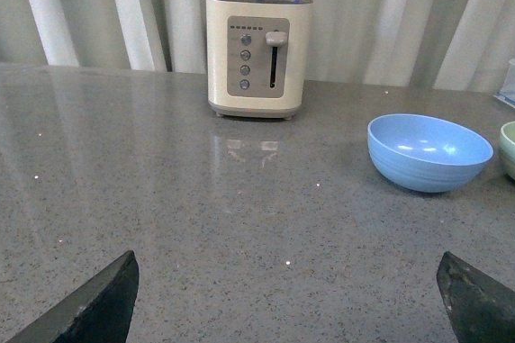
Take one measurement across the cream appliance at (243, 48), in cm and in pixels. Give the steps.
Real span ≈ 14.6 cm
Edge pixels: (207, 47), (307, 51)
Span in pixels = sqrt((307 - 207)^2 + (51 - 47)^2) = 100 px
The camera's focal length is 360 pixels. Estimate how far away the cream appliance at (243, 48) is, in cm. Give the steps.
Distance from the camera = focal length * real span / span in pixels = 360 * 14.6 / 100 = 52.6 cm
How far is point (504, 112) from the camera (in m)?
0.679
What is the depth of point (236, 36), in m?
0.503
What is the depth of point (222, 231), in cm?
34.5
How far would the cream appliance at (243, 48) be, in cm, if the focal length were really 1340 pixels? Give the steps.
Distance from the camera = focal length * real span / span in pixels = 1340 * 14.6 / 100 = 195.6 cm
